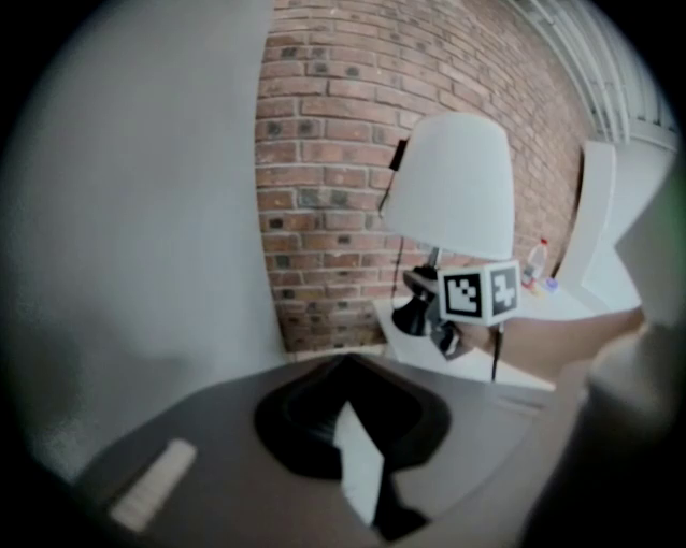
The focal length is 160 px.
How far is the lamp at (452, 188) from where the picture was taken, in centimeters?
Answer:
Approximately 14.4 centimeters.
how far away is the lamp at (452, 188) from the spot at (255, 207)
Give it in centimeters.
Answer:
Approximately 35.4 centimeters.
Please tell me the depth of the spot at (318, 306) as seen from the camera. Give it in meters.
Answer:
Approximately 0.554 meters.
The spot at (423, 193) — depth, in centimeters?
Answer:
Approximately 16.6 centimeters.
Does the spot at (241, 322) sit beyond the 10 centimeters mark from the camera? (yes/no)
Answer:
Yes.
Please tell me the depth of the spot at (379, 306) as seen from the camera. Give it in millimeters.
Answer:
Approximately 376 millimeters.
